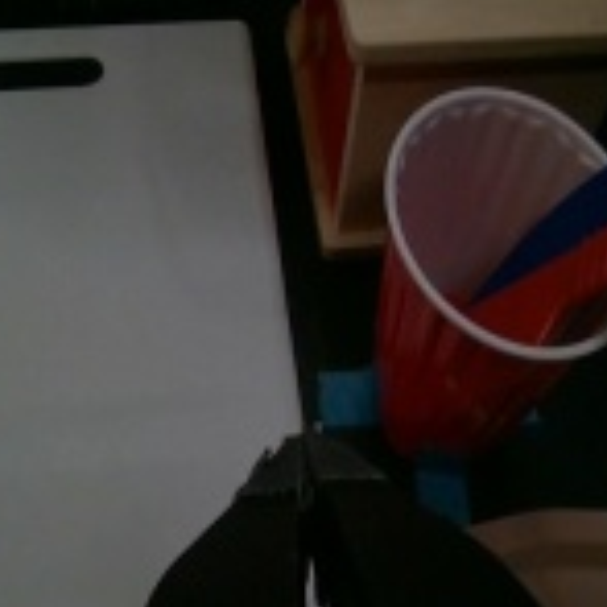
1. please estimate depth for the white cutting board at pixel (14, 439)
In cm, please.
29.0 centimeters from the camera.
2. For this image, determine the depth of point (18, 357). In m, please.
Point (18, 357) sits about 0.311 meters away.
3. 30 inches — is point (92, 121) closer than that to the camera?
Yep
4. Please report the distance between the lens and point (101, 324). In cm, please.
32.5 centimeters.
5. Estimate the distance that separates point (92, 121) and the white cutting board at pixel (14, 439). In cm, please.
Close to 16.5 centimeters.
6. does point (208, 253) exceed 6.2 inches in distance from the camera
Yep
